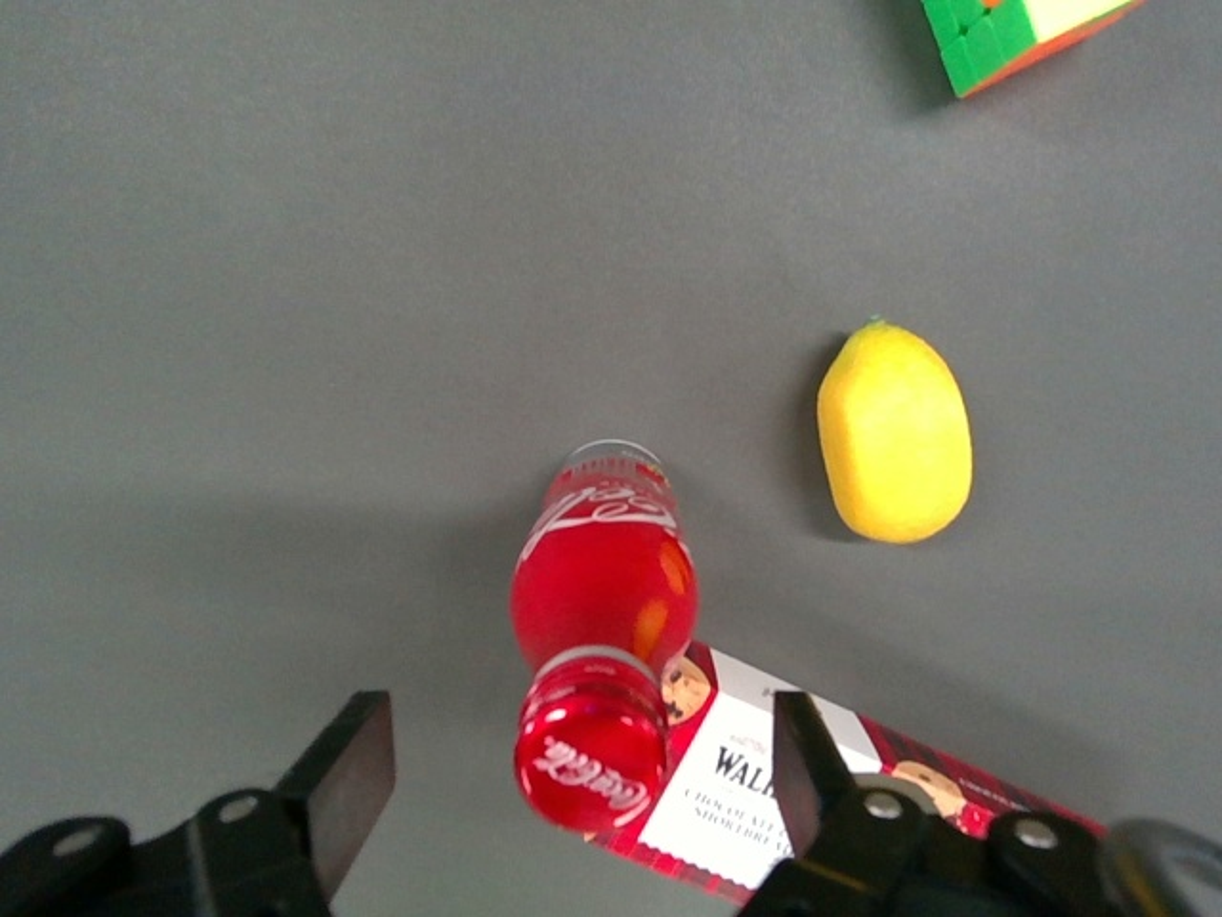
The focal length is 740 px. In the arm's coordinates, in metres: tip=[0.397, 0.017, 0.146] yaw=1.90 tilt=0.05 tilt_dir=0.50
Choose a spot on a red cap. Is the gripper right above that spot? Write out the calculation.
Red cap: pixel (590, 761)
Where the gripper would land: (573, 712)
Gap right in the image ≈ 0.005 m
Gap up in the image ≈ 0.002 m
Image right, in the arm's axes = (cos(yaw), sin(yaw)) = (cos(1.90), sin(1.90)) = (-0.323, 0.946)
Image up, in the arm's axes = (-sin(yaw), cos(yaw)) = (-0.946, -0.323)
Move = gap right · image right + gap up · image up = 0.005 · (-0.323, 0.946) + 0.002 · (-0.946, -0.323) = (-0.004, 0.004) m
Target = tip + move = (0.397, 0.017) + (-0.004, 0.004) = (0.393, 0.021) m
Length of the move = √((-0.004)² + 0.004²) = 0.006 m
Lined up (within 0.02 m)? 0.006 < 0.02, so yes
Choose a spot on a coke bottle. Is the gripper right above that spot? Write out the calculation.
Coke bottle: pixel (602, 612)
Where the gripper would land: (573, 712)
Gap right in the image ≈ 0.006 m
Gap up in the image ≈ 0.014 m
Image right, in the arm's axes = (cos(yaw), sin(yaw)) = (cos(1.90), sin(1.90)) = (-0.323, 0.946)
Image up, in the arm's axes = (-sin(yaw), cos(yaw)) = (-0.946, -0.323)
Move = gap right · image right + gap up · image up = 0.006 · (-0.323, 0.946) + 0.014 · (-0.946, -0.323) = (-0.015, 0.001) m
Target = tip + move = (0.397, 0.017) + (-0.015, 0.001) = (0.382, 0.018) m
Length of the move = √((-0.015)² + 0.001²) = 0.015 m
Lined up (within 0.02 m)? 0.015 < 0.02, so yes
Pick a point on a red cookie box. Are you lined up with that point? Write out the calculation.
Red cookie box: pixel (730, 780)
Where the gripper would land: (573, 712)
Gap right in the image ≈ 0.052 m
Gap up in the image ≈ -0.100 m
Image right, in the arm's axes = (cos(yaw), sin(yaw)) = (cos(1.90), sin(1.90)) = (-0.323, 0.946)
Image up, in the arm's axes = (-sin(yaw), cos(yaw)) = (-0.946, -0.323)
Move = gap right · image right + gap up · image up = 0.052 · (-0.323, 0.946) + (-0.100) · (-0.946, -0.323) = (0.078, 0.081) m
Target = tip + move = (0.397, 0.017) + (0.078, 0.081) = (0.475, 0.098) m
Length of the move = √(0.078² + 0.081²) = 0.112 m
Lined up (within 0.02 m)? 0.112 ≥ 0.02, so no
